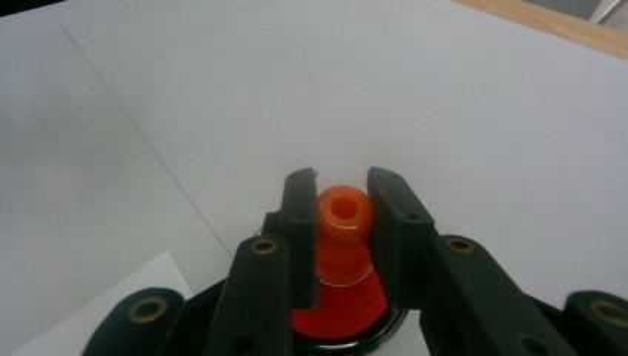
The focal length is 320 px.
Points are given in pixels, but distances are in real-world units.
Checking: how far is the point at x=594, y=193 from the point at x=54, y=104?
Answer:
about 33.4 cm
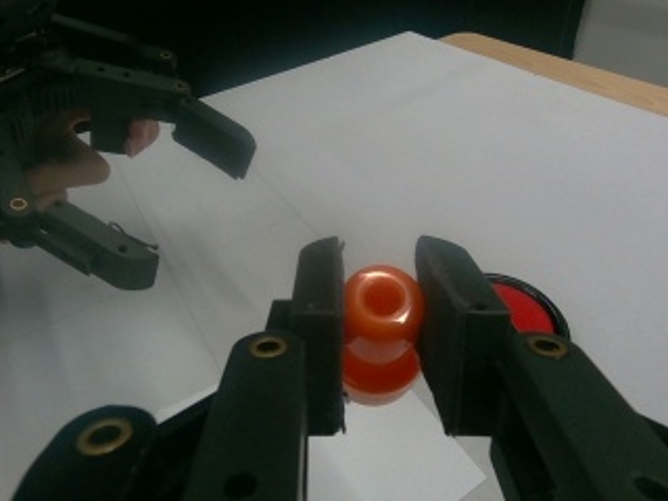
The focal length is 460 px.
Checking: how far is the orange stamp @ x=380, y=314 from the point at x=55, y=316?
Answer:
about 24.9 cm
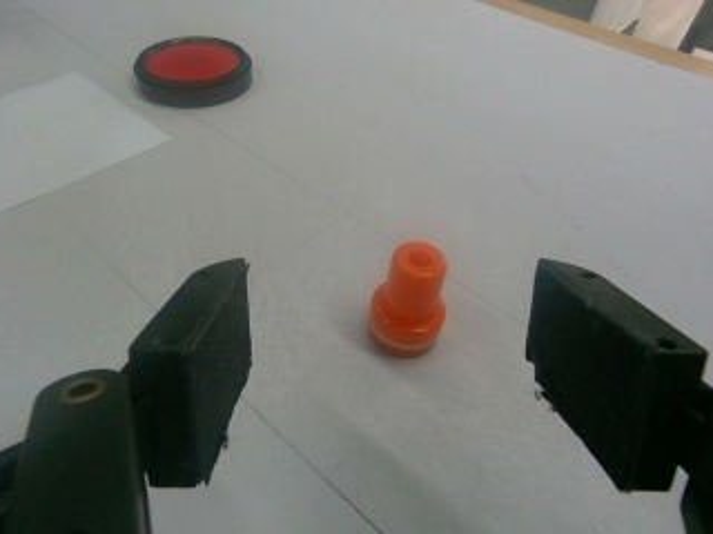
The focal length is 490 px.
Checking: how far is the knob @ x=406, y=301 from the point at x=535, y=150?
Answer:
about 16.0 cm
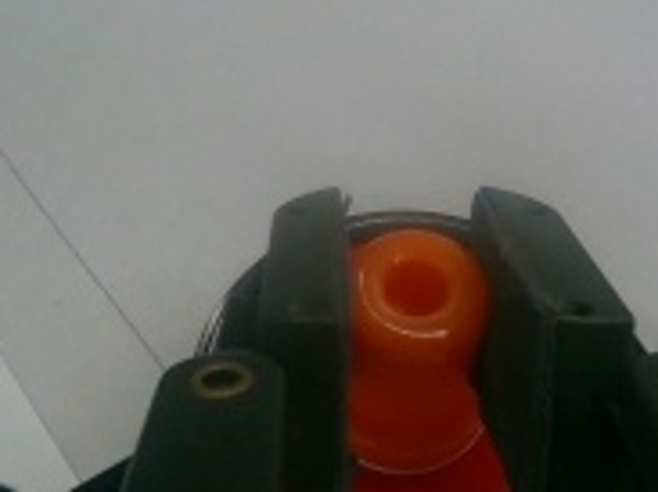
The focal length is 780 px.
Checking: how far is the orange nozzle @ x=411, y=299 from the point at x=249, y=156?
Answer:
about 8.0 cm
